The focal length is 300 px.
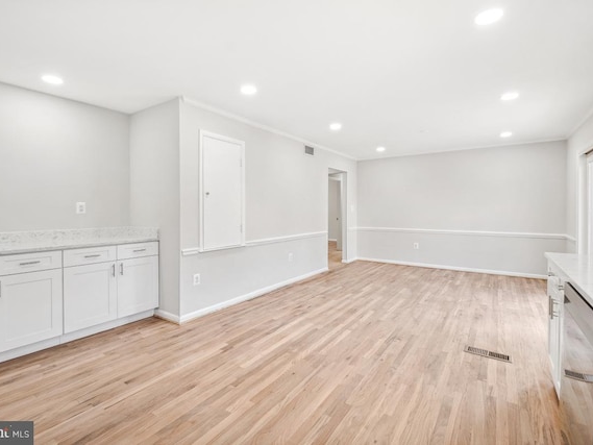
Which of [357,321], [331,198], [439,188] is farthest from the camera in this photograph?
[331,198]

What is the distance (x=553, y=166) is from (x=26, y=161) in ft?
24.8

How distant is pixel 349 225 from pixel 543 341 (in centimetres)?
445

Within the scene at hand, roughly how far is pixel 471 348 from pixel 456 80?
99.0 inches

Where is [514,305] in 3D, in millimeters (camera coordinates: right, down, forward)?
(2858, 1096, 3895)

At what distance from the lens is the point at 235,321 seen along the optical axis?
130 inches

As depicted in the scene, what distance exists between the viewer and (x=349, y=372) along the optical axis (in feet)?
7.50

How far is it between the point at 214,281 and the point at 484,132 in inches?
186

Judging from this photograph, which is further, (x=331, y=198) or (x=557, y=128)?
(x=331, y=198)

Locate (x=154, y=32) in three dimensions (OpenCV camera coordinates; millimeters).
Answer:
(-1000, -1336, 2077)

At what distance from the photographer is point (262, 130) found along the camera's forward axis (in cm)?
432

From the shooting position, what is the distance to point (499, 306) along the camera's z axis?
12.7ft

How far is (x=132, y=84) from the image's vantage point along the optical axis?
2.91 meters

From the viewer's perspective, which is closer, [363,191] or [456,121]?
[456,121]

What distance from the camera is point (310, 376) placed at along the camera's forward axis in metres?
2.22

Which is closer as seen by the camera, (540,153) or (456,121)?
(456,121)

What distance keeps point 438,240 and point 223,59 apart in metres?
5.56

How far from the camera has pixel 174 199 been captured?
3.27 metres

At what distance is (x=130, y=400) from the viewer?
194 centimetres

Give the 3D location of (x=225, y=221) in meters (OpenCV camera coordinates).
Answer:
(-0.90, -0.01, 3.73)

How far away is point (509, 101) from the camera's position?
3.42m

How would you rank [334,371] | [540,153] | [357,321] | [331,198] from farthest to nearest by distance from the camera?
[331,198] → [540,153] → [357,321] → [334,371]

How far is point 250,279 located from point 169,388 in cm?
213
